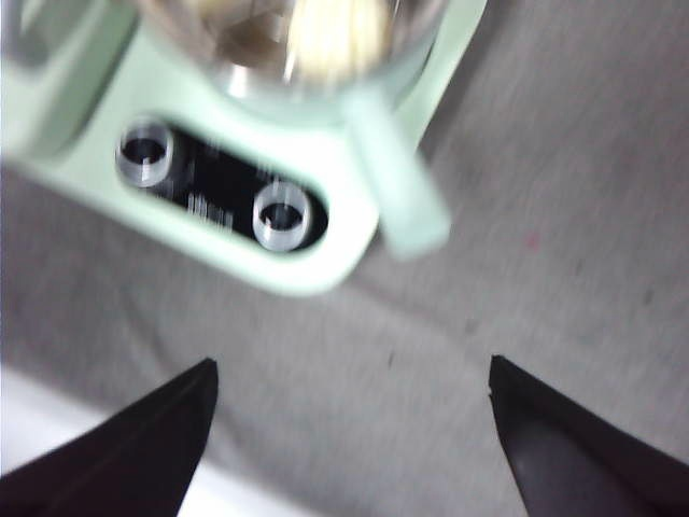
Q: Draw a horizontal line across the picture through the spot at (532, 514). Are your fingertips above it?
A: yes
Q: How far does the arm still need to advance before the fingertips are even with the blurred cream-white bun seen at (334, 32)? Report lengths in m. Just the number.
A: 0.143
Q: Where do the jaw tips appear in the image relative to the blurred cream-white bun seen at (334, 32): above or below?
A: below
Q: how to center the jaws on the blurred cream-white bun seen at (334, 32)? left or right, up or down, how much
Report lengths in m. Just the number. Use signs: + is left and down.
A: +0.009, -0.087
